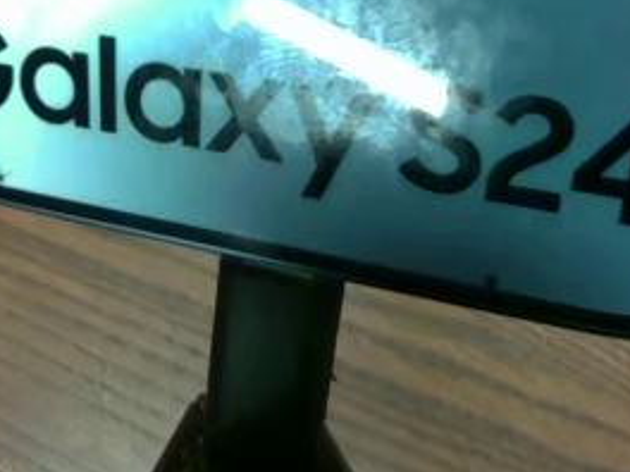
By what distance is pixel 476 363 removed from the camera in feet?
0.77

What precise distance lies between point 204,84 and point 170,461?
3.8cm

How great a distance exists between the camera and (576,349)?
0.759 ft

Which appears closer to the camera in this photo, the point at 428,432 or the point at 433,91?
the point at 433,91

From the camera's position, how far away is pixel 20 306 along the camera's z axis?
0.834ft

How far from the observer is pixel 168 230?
71 mm

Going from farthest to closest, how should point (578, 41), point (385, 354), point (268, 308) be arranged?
point (385, 354)
point (268, 308)
point (578, 41)

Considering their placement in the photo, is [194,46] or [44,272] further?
[44,272]

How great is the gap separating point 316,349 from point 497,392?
16.7cm

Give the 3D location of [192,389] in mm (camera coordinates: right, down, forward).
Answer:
(-39, 48, 248)

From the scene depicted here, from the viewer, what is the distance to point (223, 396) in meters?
0.08

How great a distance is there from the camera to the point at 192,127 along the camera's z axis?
6.6 cm

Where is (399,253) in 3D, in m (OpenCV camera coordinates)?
(0.007, 0.001, 0.066)

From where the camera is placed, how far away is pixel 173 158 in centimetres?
6.8

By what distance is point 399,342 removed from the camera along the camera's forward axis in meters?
0.24

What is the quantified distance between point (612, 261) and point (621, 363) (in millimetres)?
183

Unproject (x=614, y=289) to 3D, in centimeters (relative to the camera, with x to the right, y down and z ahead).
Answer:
(2.3, 0.4, 6.3)

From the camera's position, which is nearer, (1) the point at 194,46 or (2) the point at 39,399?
(1) the point at 194,46

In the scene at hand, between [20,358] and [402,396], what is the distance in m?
0.12

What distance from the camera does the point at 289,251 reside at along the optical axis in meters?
0.07

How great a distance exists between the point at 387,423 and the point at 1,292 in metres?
0.13

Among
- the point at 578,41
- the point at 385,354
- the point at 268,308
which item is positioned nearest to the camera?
the point at 578,41
